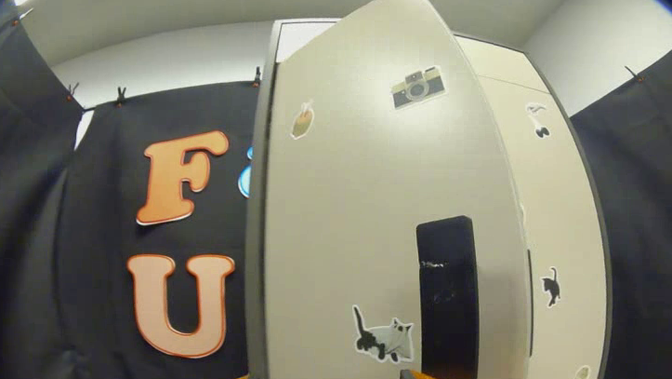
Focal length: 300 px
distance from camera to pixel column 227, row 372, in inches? 23.5 inches
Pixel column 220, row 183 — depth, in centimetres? 81.5 centimetres
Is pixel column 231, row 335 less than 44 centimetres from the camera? nope
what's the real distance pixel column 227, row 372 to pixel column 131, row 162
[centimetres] 77.5 centimetres
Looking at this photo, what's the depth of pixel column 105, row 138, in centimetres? 78.8 centimetres
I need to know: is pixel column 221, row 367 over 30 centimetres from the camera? yep
